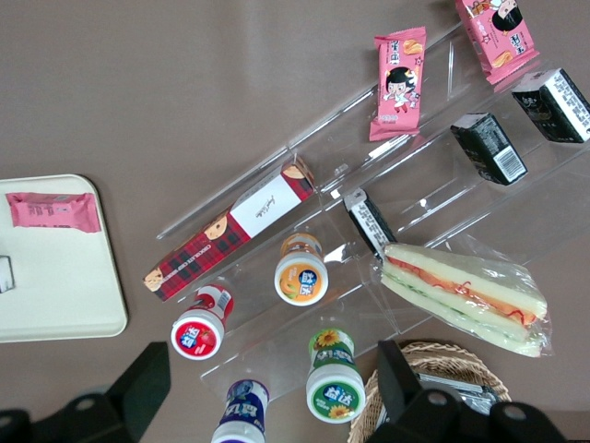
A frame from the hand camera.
[INFO] the small black carton at [370, 219] relative offset (hand frame): 8 centimetres right, 3 centimetres up, 22 centimetres forward
[INFO] finger-to-sandwich at [461, 297] gap: 22 centimetres
